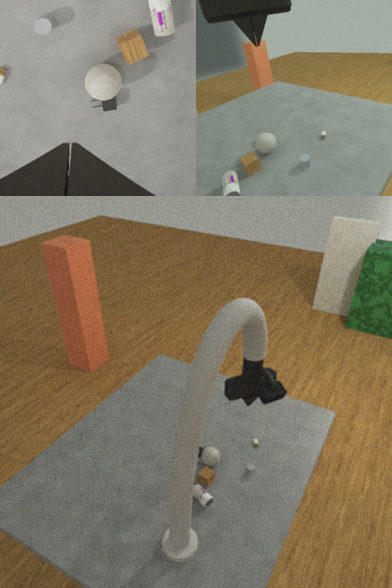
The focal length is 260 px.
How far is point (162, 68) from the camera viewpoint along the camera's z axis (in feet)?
1.395

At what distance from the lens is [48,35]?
15.18 inches

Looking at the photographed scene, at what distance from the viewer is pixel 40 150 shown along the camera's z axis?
50.0 centimetres

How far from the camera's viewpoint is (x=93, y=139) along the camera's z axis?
49.2 centimetres

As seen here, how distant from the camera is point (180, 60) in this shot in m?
0.420
